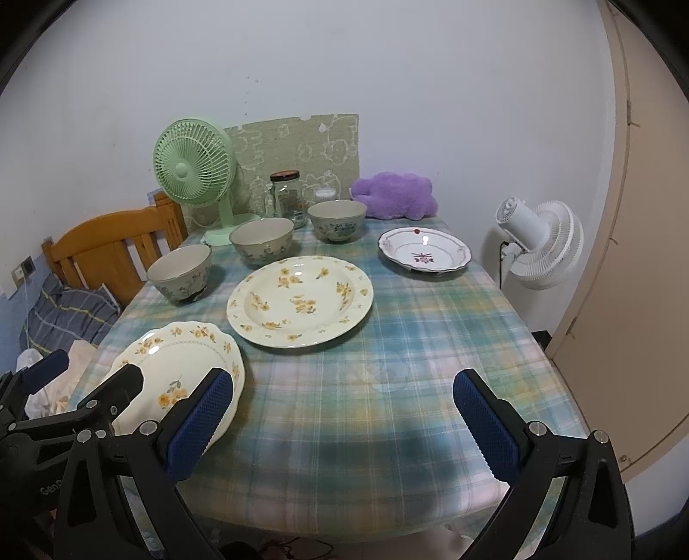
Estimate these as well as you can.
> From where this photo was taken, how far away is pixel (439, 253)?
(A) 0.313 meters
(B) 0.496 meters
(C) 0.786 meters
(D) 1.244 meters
(B) 0.496 meters
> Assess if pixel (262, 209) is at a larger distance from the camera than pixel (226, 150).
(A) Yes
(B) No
(A) Yes
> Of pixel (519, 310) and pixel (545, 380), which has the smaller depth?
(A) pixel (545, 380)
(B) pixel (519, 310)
(A) pixel (545, 380)
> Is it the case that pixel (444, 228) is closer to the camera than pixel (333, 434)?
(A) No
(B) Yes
(A) No
